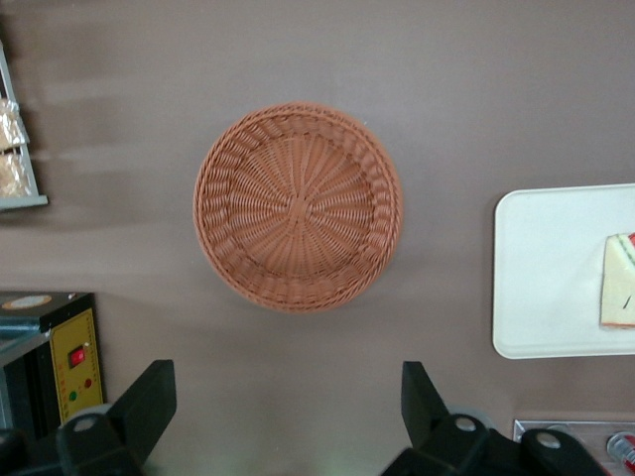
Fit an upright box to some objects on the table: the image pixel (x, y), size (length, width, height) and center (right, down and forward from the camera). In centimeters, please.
1. round wicker basket: [298, 205], [28.3, 28.2, 6.2], [-2.8, -3.9, 56.3] cm

